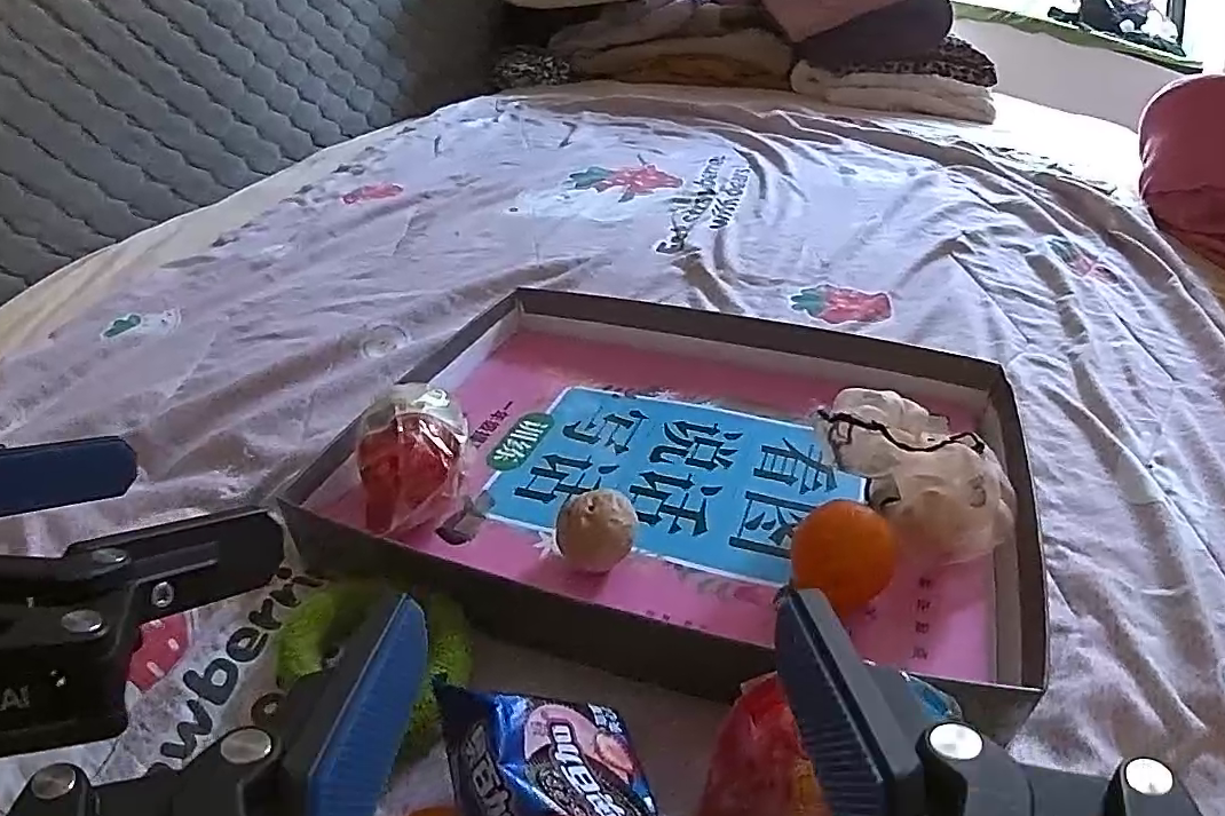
A rangefinder aimed at the blue snack packet at (552, 792) accidentally measured the orange at (844, 549) instead. Is the resulting reading for the blue snack packet at (552, 792) too low or too high? too high
If the blue snack packet at (552, 792) were pushed straight toward the orange at (844, 549), which way would it move from the camera's view, left or right? right
Adding atmospheric haze in post, where far objects fade toward gray, which of the orange at (844, 549) or the blue snack packet at (552, 792) would keep more of its original color? the blue snack packet
Which way does the orange at (844, 549) slide in the picture if it's pulled away from the blue snack packet at (552, 792), right or left? right
